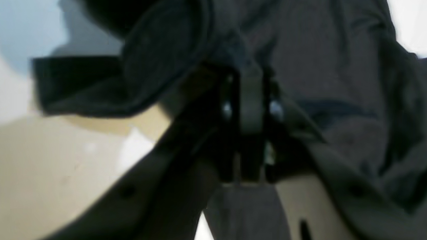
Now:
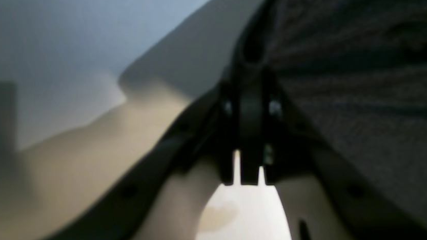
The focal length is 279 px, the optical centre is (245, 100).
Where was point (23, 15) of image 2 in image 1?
out of view
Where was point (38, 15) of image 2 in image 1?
out of view
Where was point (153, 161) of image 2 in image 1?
on the gripper
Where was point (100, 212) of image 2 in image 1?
on the gripper
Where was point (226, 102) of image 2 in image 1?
on the gripper
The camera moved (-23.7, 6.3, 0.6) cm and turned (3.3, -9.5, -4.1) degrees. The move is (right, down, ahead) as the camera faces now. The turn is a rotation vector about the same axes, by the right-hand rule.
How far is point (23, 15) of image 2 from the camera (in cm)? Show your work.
Same point in image 1: out of view, so can't triangulate
Depth by eye ≈ 11.0 cm
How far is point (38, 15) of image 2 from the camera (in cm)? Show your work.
Same point in image 1: out of view, so can't triangulate
Depth by eye ≈ 11.2 cm
